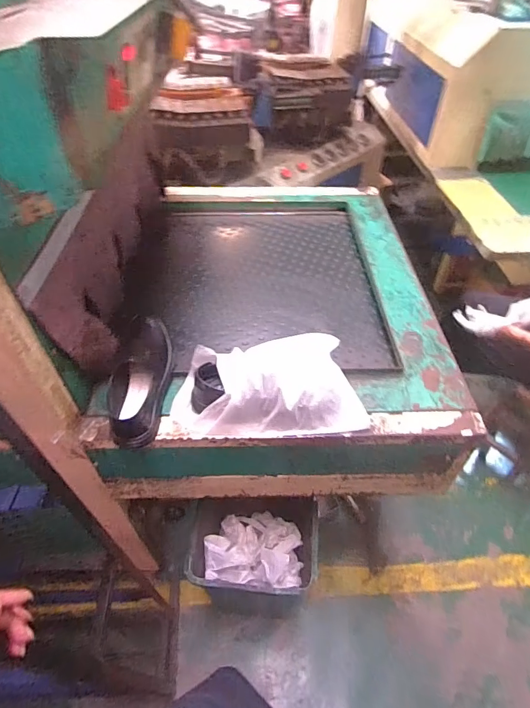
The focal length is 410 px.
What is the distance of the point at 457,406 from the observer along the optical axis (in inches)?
30.90

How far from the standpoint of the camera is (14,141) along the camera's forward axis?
0.440m

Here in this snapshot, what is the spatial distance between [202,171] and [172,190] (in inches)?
16.22

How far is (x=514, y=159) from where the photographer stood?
75.02 inches

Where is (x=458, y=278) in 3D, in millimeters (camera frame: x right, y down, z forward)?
(1021, -400, 2144)

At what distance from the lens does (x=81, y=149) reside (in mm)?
510

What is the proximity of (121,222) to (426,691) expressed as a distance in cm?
162.0

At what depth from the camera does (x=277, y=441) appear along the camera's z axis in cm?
75.4

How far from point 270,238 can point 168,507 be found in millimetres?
950

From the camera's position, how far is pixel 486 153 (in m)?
1.923

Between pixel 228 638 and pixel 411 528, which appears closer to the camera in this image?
pixel 228 638

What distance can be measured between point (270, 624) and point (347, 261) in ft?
3.885

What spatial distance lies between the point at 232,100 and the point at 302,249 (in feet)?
3.117

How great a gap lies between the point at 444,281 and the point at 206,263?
1.572 metres

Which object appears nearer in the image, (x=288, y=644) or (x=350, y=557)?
(x=288, y=644)

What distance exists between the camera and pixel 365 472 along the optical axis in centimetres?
85.6

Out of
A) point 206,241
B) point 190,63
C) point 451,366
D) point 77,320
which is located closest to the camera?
point 77,320

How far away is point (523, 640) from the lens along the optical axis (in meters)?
1.353

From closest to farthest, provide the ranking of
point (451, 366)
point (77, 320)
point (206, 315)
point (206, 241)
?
1. point (77, 320)
2. point (451, 366)
3. point (206, 315)
4. point (206, 241)

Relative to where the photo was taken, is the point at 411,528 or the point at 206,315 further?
the point at 411,528

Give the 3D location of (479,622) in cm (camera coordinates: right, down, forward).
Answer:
(72.5, 90.7, 137.0)

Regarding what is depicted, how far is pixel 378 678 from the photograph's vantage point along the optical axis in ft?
4.168

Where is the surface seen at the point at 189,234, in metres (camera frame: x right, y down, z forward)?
(-0.233, -0.371, 1.260)
